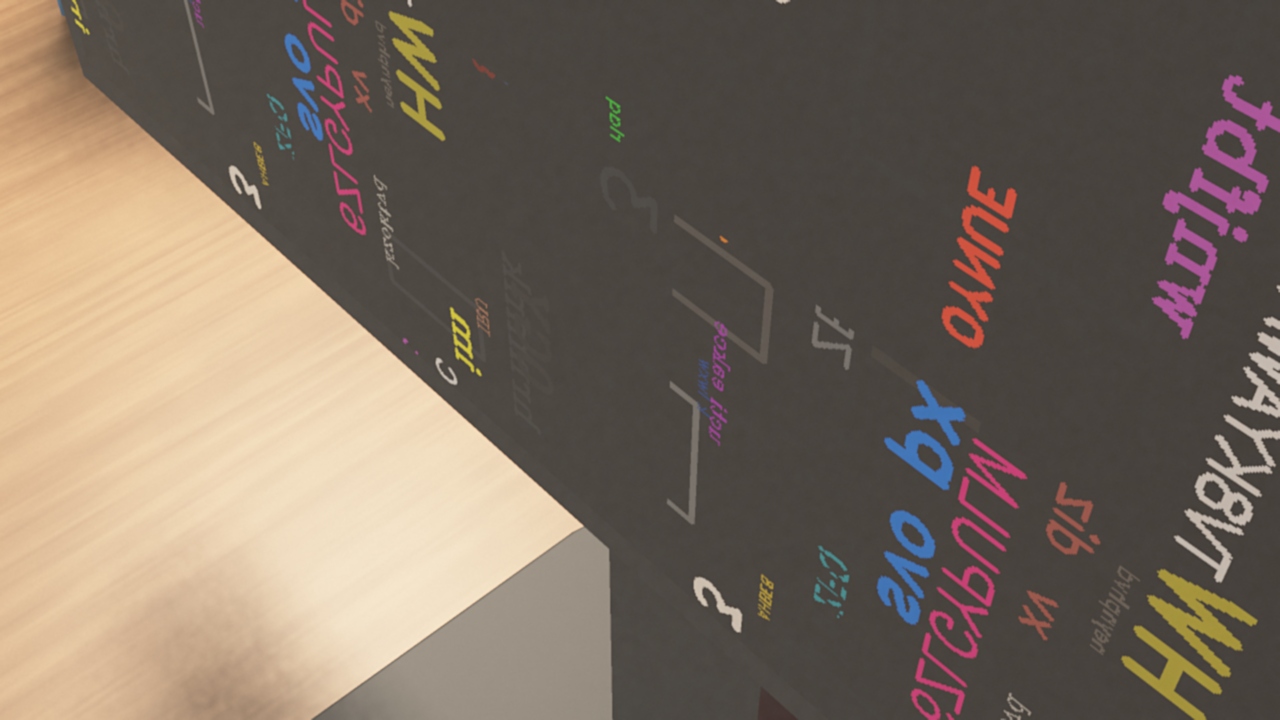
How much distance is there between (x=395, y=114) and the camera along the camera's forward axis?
355mm

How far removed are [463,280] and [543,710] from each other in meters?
0.197

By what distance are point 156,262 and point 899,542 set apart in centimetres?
46.8

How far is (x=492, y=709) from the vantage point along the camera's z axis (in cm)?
51.8

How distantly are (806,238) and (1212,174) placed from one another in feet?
0.265

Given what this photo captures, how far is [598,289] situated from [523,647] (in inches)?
9.39

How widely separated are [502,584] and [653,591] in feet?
0.511

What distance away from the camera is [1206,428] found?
8.47 inches

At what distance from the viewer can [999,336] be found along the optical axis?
9.36 inches

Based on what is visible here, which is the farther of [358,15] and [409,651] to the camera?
[409,651]

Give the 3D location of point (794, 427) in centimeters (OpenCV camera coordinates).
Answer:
(2.8, 1.2, 29.5)

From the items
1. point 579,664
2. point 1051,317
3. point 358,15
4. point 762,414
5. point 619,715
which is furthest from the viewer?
point 579,664

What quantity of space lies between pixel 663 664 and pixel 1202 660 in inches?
8.01

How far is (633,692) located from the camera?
0.451m

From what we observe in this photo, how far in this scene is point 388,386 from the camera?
2.059 ft

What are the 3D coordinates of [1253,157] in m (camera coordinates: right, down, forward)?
(0.072, -0.024, 0.187)

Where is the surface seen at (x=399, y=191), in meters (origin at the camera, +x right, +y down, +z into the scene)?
(-0.056, -0.039, 0.375)

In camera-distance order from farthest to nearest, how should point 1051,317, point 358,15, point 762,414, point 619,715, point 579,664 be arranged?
point 579,664 > point 619,715 > point 358,15 > point 762,414 > point 1051,317

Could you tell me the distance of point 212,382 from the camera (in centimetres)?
62.9

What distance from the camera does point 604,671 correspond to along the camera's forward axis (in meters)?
0.528

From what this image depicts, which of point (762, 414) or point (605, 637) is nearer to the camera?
point (762, 414)

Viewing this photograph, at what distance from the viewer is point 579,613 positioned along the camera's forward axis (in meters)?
0.544
